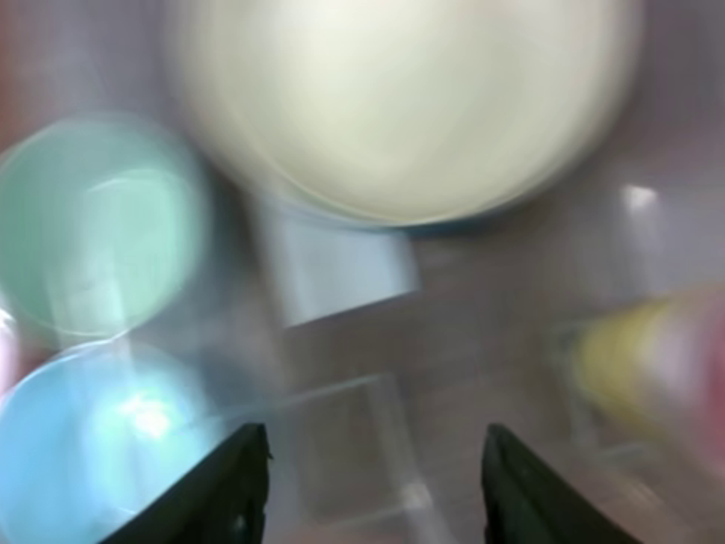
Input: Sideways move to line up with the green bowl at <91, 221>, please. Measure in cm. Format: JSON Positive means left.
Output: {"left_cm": 17.6}
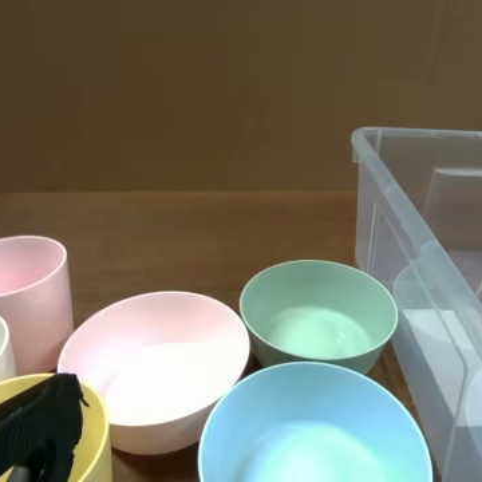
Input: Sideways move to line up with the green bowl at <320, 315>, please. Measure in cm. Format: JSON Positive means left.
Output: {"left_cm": -2.4}
